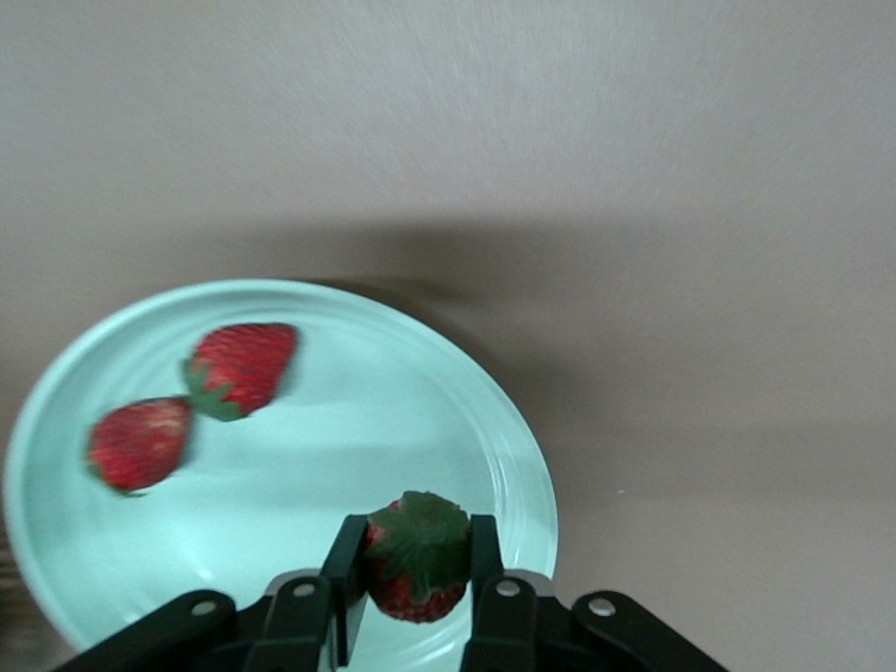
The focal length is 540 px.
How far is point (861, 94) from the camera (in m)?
0.175
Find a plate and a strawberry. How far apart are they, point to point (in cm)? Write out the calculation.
Plate: at (476, 419), depth ≈ 20.1 cm
Strawberry: at (416, 556), depth ≈ 13.6 cm
Gap across the image ≈ 3.1 cm
Depth gap = 20.1 − 13.6 = 6.5 cm
Total distance = √(gap across the image² + depth gap²) = √(3.1² + 6.5²) = 7.2 cm
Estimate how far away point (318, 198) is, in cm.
18.6
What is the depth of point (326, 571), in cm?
12.8
